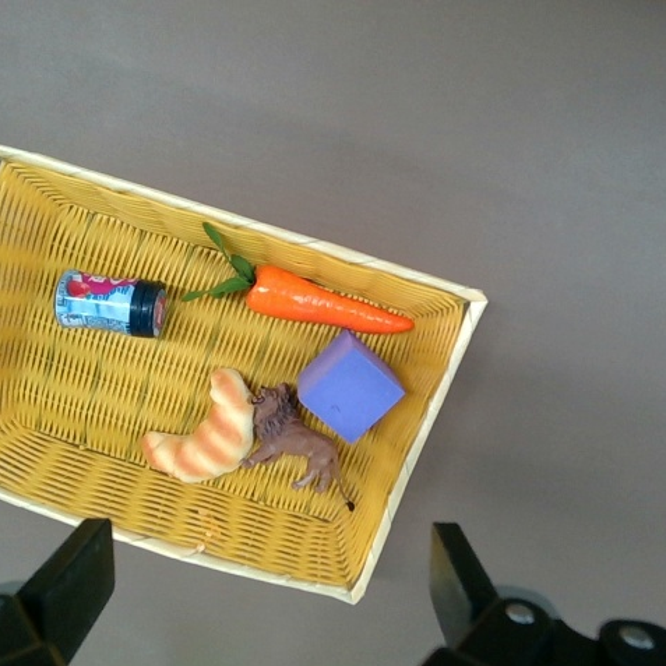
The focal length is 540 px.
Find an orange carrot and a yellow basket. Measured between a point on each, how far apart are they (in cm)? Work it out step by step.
Orange carrot: pixel (279, 293), depth ≈ 43.6 cm
Yellow basket: pixel (48, 405), depth ≈ 49.2 cm
Difference across the image ≈ 23.7 cm
Depth difference = 49.2 - 43.6 = 5.6 cm
Distance = √(difference across the image² + depth difference²) = √(23.7² + 5.6²) = 24.4 cm
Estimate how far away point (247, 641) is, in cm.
55.1
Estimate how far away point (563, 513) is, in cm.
51.7
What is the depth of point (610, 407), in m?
0.494
